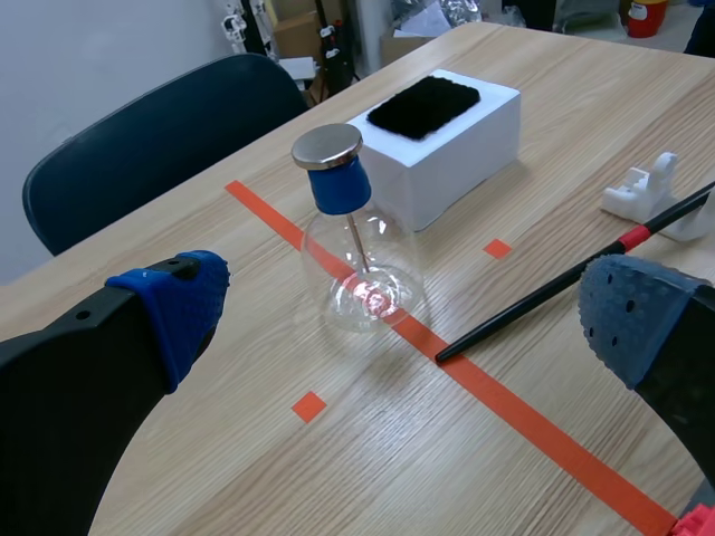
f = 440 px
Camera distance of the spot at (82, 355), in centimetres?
about 7.1 cm
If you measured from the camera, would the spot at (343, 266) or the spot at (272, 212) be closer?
the spot at (343, 266)
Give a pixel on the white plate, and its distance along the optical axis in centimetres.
no white plate in view
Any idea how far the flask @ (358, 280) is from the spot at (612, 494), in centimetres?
about 21.0 cm
